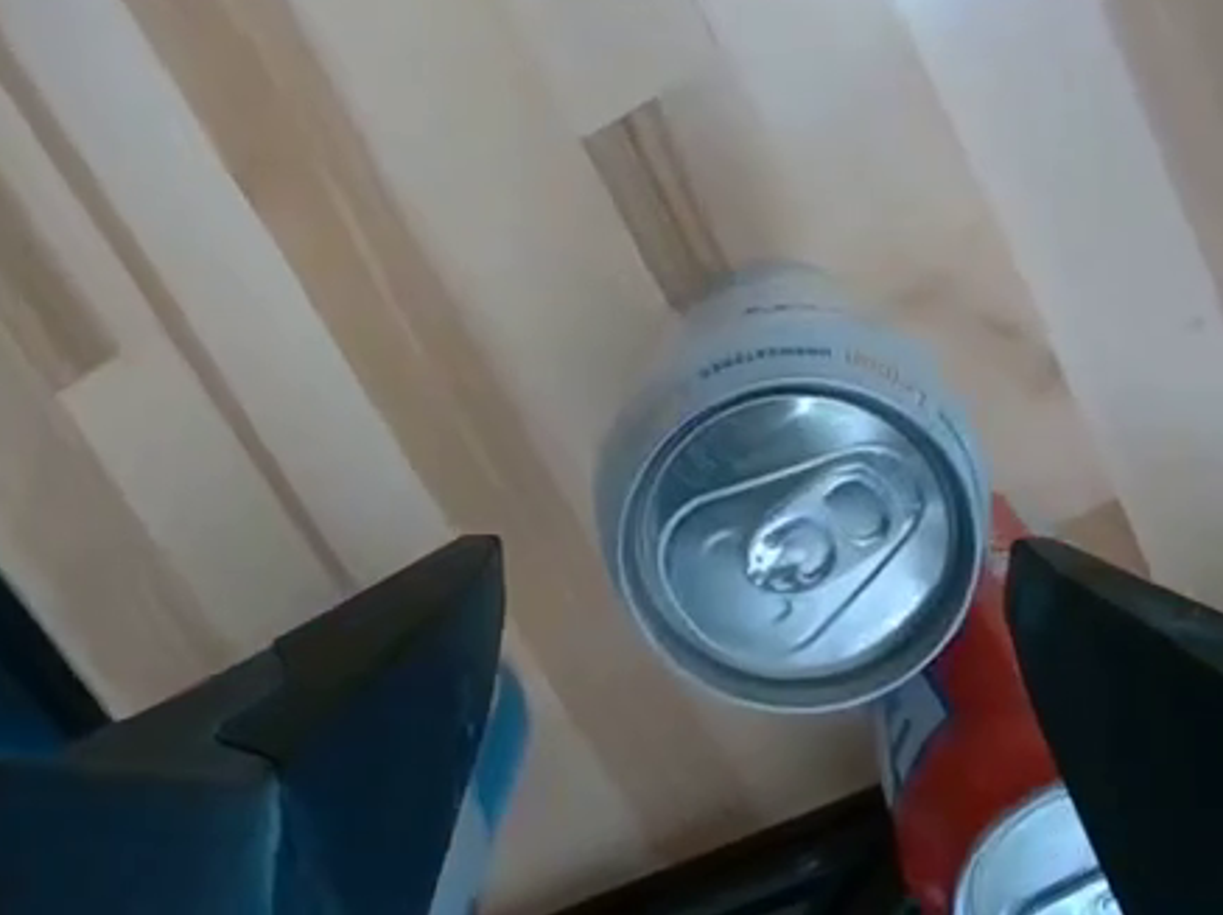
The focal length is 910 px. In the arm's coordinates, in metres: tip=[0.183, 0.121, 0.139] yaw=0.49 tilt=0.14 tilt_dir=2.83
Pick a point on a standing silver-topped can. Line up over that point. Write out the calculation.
Standing silver-topped can: pixel (796, 566)
Spot straight below the gripper: (764, 520)
Error right in the image ≈ 0.005 m
Error up in the image ≈ -0.007 m
Image right, in the arm's axes = (cos(yaw), sin(yaw)) = (cos(0.49), sin(0.49)) = (0.882, 0.471)
Image up, in the arm's axes = (-sin(yaw), cos(yaw)) = (-0.471, 0.882)
Move = error right × image right + error up × image up = 0.005 × (0.882, 0.471) + (-0.007) × (-0.471, 0.882) = (0.008, -0.004) m
Goal = tip + move = (0.183, 0.121) + (0.008, -0.004) = (0.191, 0.117) m
Length of the move = √(0.008² + (-0.004)²) = 0.009 m
Lined up before the move (within 0.02 m)? 0.009 < 0.02, so yes
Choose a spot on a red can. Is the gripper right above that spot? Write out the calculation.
Red can: pixel (966, 751)
Spot straight below the gripper: (764, 520)
Error right in the image ≈ 0.036 m
Error up in the image ≈ -0.049 m
Image right, in the arm's axes = (cos(yaw), sin(yaw)) = (cos(0.49), sin(0.49)) = (0.882, 0.471)
Image up, in the arm's axes = (-sin(yaw), cos(yaw)) = (-0.471, 0.882)
Move = error right × image right + error up × image up = 0.036 × (0.882, 0.471) + (-0.049) × (-0.471, 0.882) = (0.055, -0.026) m
Goal = tip + move = (0.183, 0.121) + (0.055, -0.026) = (0.238, 0.095) m
Length of the move = √(0.055² + (-0.026)²) = 0.061 m
Lined up (within 0.02 m)? 0.061 ≥ 0.02, so no
